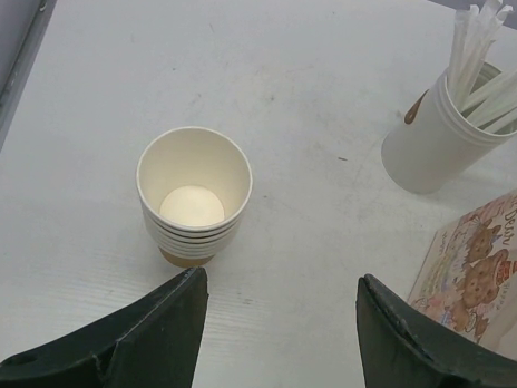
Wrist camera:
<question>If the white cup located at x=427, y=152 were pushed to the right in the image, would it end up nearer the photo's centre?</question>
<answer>no</answer>
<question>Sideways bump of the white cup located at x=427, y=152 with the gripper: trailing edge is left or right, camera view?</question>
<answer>left</answer>
